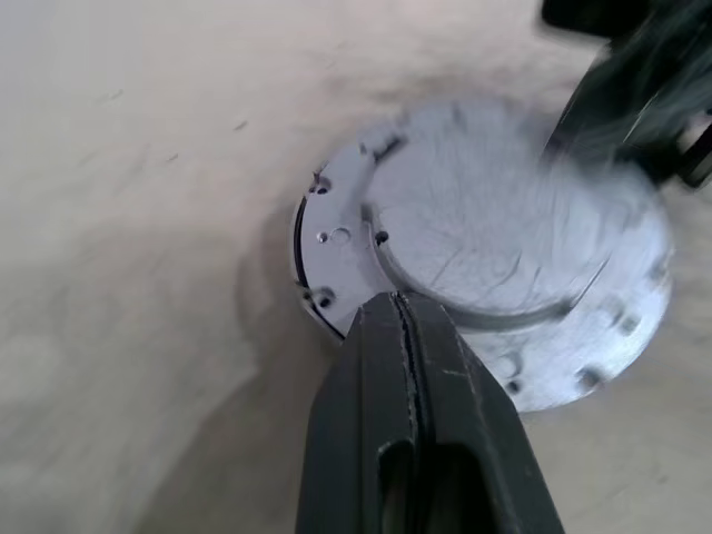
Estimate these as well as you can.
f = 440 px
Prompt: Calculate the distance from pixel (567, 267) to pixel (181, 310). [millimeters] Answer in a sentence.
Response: A string stretched from pixel (567, 267) to pixel (181, 310) would measure 110 mm.

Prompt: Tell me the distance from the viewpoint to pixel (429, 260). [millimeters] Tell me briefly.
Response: Pixel (429, 260) sits 108 mm from the camera.

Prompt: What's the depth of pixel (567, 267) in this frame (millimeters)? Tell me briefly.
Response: The depth at pixel (567, 267) is 107 mm.

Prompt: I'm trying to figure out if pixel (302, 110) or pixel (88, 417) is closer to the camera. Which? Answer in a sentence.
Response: Of pixel (302, 110) and pixel (88, 417), the one in front from the camera's view is pixel (88, 417).

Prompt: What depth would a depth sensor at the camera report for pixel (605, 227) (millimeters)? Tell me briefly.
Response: From the lens, pixel (605, 227) is about 112 mm away.

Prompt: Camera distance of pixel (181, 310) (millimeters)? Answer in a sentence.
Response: In this image, the depth of pixel (181, 310) is roughly 133 mm.

